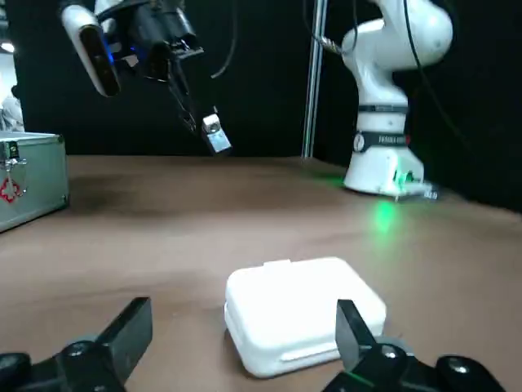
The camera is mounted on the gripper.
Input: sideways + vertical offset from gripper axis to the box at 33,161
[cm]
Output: 32.0 to the left, 6.9 up
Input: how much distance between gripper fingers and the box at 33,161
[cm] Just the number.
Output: 43.9
